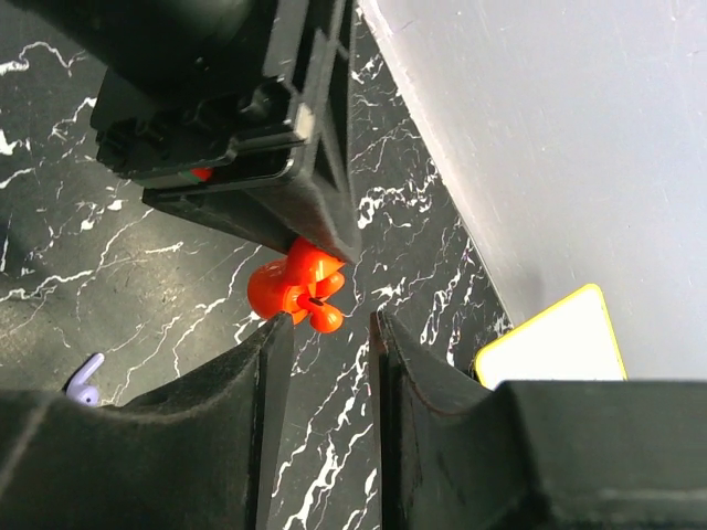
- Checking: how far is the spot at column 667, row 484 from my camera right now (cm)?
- 3.0 cm
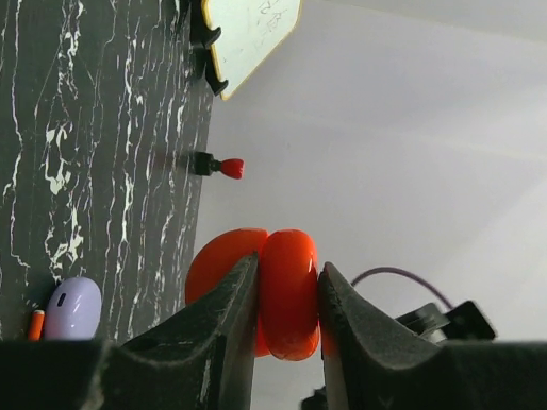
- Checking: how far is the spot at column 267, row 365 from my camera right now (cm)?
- 83.3 cm
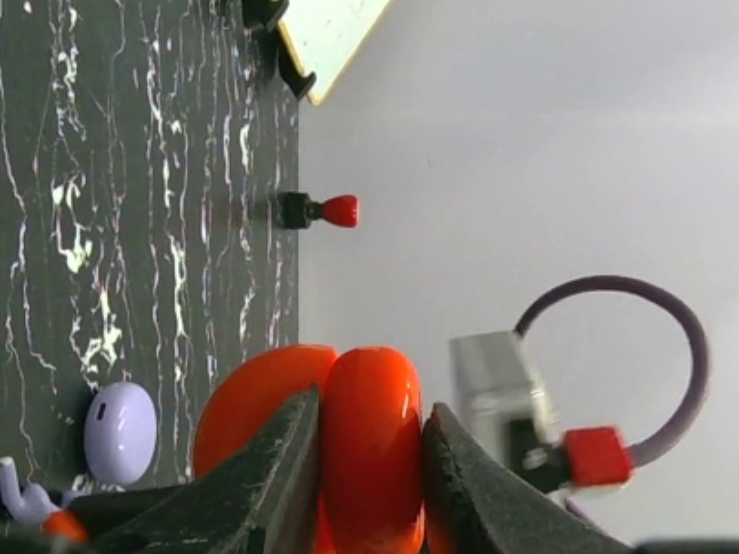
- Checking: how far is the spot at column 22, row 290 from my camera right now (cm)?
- 28.0 cm
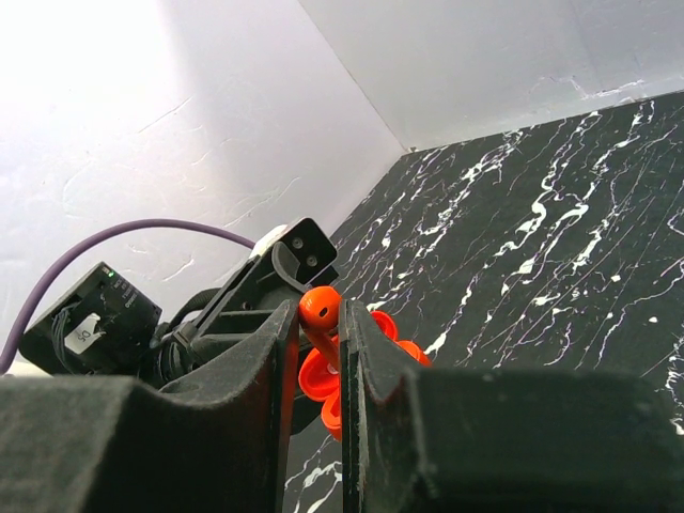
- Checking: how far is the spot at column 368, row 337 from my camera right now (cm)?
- 10.4 cm
